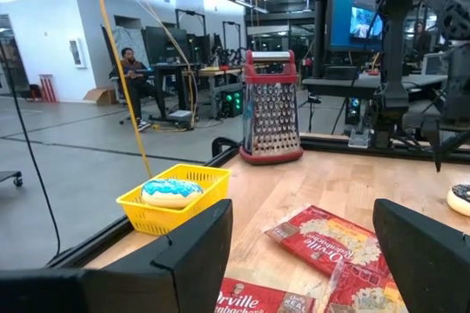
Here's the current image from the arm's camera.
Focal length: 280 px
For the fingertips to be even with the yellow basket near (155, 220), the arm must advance 9.3in.
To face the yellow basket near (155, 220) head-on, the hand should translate 7.0in left and 6.1in down.
